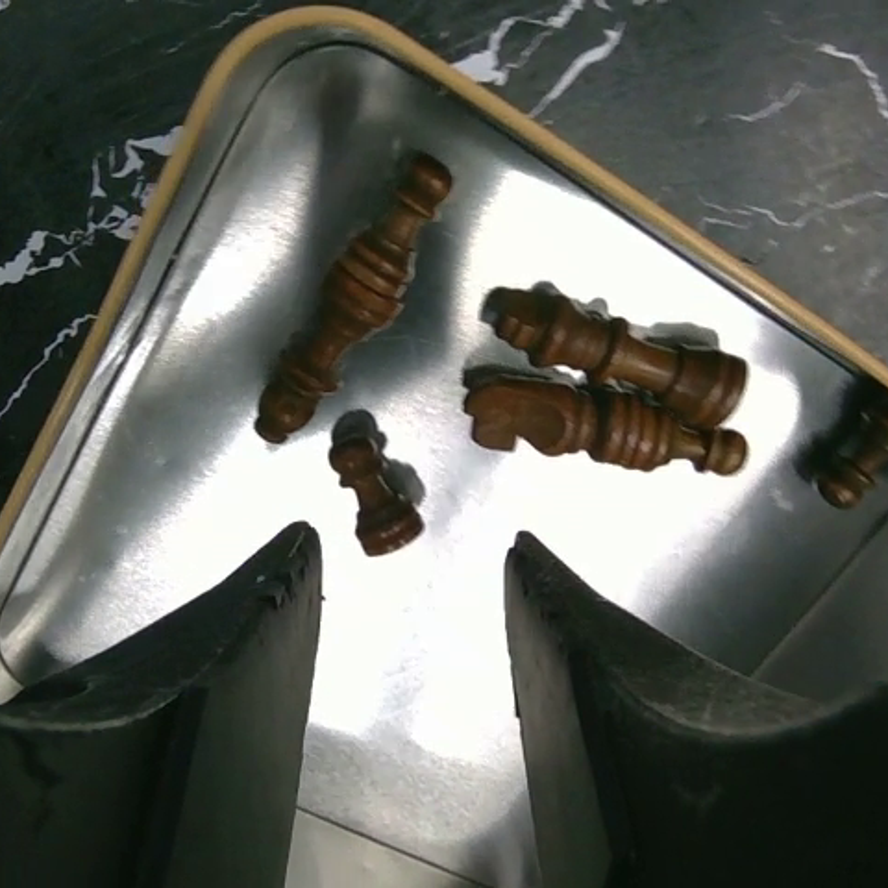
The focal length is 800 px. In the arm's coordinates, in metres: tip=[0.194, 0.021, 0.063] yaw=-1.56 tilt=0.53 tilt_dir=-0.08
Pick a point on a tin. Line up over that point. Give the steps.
Tin: at (169, 481)
Spot straight below the gripper: (399, 459)
Offset right in the picture ~ -0.056 m
Offset up in the picture ~ -0.005 m
Picture right, in the arm's axes = (cos(yaw), sin(yaw)) = (cos(-1.56), sin(-1.56)) = (0.011, -1.000)
Picture up, in the arm's axes = (-sin(yaw), cos(yaw)) = (1.000, 0.011)
Move = offset right * picture right + offset up * picture up = -0.056 * (0.011, -1.000) + (-0.005) * (1.000, 0.011) = (-0.006, 0.056) m
Target = tip + move = (0.194, 0.021) + (-0.006, 0.056) = (0.188, 0.077) m
Length of the move = sqrt((-0.006)**2 + 0.056**2) = 0.056 m
Lined up to begin with (within 0.02 m)? 0.056 >= 0.02, so no
